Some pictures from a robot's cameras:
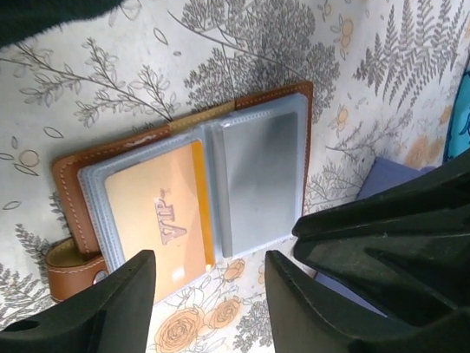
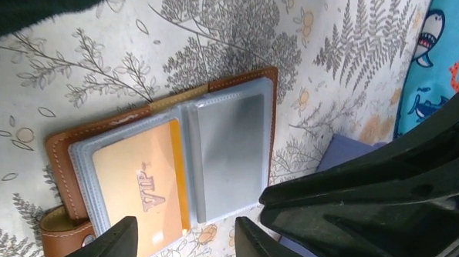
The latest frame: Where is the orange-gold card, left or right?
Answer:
left
